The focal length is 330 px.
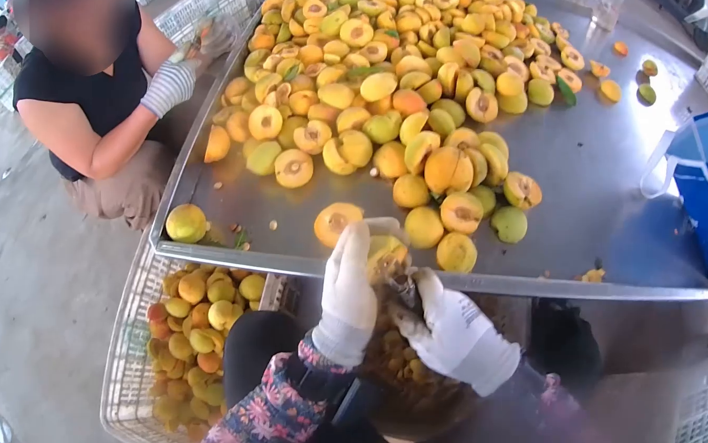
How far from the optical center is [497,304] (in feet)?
2.085

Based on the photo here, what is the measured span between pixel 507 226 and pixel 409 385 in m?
0.315

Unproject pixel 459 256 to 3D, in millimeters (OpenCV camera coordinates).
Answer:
(141, 45, 414)

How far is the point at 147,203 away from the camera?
609 millimetres

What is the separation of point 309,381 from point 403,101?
0.436 metres

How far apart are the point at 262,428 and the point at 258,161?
0.378 metres

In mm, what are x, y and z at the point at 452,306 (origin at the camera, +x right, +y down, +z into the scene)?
(94, 80, 291)

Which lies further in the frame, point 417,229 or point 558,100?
point 558,100

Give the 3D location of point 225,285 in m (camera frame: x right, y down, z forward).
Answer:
(-0.286, 0.141, 0.670)

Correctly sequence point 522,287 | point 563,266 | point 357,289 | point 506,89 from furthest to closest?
point 506,89 → point 563,266 → point 522,287 → point 357,289

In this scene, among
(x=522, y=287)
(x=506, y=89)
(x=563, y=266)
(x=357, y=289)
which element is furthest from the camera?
(x=506, y=89)

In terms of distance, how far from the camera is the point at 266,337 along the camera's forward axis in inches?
15.79

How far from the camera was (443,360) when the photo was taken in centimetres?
27.7

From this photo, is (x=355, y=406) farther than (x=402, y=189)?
No

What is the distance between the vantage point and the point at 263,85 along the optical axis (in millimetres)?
519

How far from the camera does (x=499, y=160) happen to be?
0.441 m

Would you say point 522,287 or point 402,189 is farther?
point 402,189

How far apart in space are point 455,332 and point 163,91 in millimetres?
599

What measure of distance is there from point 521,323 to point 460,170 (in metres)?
0.312

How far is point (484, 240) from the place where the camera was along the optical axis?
0.451 m

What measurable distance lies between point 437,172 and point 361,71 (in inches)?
10.76

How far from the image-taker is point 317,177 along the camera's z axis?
0.525 m

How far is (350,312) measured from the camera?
0.278 meters
